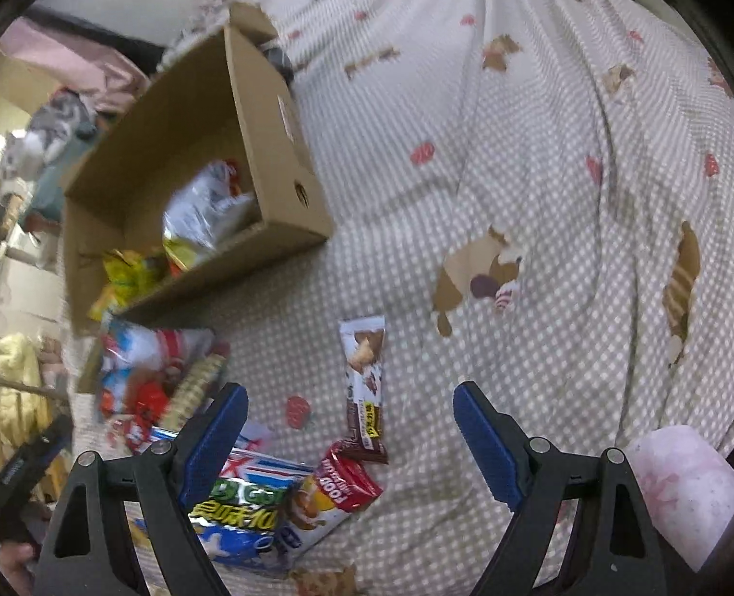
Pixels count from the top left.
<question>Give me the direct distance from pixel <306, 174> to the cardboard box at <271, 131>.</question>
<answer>4.7 cm</answer>
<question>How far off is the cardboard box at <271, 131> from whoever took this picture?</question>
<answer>16.2 cm</answer>
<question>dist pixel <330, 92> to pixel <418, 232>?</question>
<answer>21.0 cm</answer>
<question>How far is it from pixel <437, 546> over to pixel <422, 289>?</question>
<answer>15.0 cm</answer>
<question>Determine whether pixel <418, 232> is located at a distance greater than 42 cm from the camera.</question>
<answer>no</answer>
